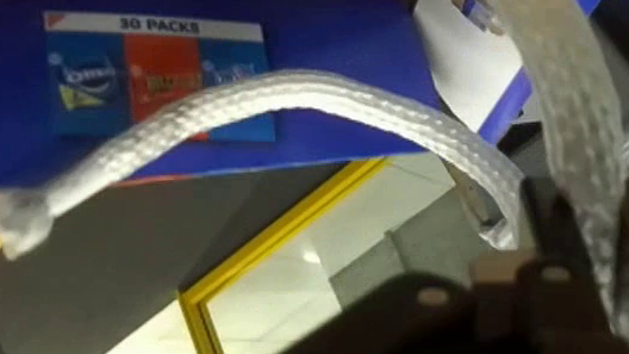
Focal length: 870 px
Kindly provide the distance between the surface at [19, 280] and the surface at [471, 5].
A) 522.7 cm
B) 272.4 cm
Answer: B)
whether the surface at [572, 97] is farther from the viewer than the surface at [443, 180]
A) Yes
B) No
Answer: B)
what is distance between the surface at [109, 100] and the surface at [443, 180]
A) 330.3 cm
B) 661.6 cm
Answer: A)
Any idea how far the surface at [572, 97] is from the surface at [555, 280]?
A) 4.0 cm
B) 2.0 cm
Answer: A)
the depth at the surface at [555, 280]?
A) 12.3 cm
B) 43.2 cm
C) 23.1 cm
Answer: A)
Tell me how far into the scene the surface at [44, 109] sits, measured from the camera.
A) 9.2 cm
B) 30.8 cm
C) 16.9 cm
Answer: B)
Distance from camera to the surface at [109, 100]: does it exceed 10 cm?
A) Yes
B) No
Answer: A)
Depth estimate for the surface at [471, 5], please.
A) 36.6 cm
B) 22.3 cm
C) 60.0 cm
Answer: A)
